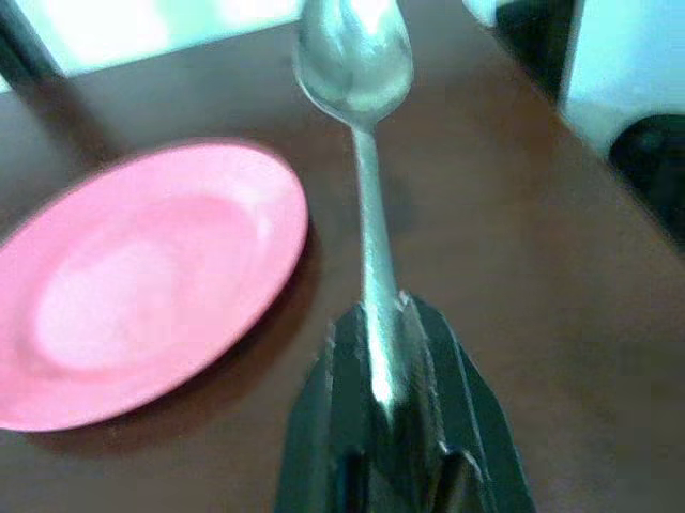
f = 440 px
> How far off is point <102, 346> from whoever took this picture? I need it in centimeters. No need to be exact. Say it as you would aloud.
twenty-two centimetres
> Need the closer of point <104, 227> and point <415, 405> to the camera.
point <415, 405>
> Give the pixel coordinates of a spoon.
<363, 129>
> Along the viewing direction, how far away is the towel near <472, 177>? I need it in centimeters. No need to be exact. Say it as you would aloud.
can't see any towel
